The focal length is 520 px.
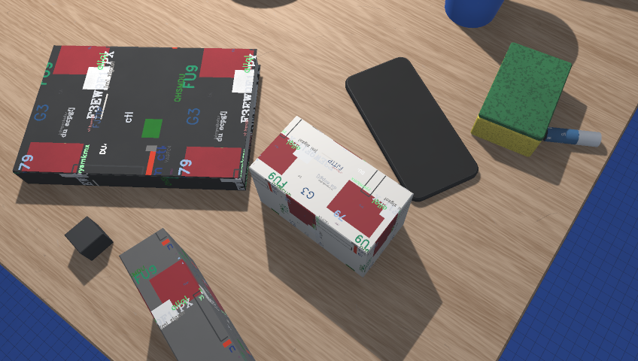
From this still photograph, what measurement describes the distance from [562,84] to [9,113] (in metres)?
0.556

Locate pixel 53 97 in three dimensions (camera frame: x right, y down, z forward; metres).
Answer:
(-0.264, -0.083, 0.513)

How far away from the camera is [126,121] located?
0.498m

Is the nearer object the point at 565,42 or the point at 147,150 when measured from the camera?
the point at 147,150

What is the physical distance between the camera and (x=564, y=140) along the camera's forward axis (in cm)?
49.3

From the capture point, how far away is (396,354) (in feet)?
1.399

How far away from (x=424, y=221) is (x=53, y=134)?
1.188 ft

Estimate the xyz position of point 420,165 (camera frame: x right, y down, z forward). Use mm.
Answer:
(97, -14, 488)

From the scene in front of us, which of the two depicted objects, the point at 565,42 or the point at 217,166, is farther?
the point at 565,42

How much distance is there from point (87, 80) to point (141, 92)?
5.9 cm

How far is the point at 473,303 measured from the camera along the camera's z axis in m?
0.442

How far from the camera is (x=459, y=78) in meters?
0.538

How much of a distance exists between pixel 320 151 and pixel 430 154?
12.6cm

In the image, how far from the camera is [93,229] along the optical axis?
45.5 cm

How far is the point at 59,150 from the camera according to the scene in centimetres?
48.7

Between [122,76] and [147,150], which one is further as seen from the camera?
[122,76]

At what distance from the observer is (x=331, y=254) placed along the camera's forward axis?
46.4 cm
